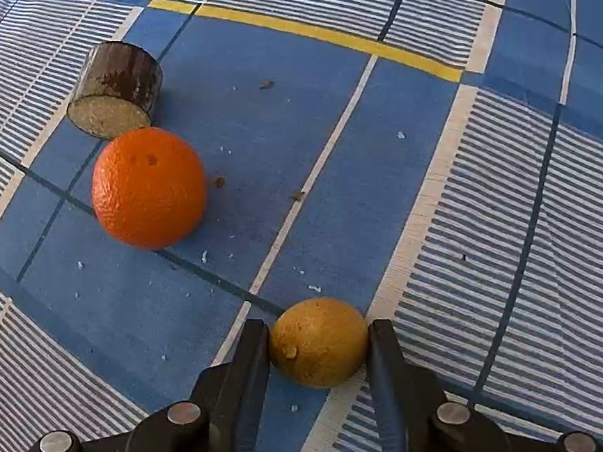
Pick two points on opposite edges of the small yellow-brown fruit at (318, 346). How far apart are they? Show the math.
Physical span ~ 2.6 cm
Edges: (316, 389), (321, 297)
Apparent span = sqrt((321 - 316)**2 + (389 - 297)**2) = 92 px
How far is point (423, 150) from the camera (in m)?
0.145
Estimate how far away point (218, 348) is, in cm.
12.9
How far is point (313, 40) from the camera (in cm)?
17.0
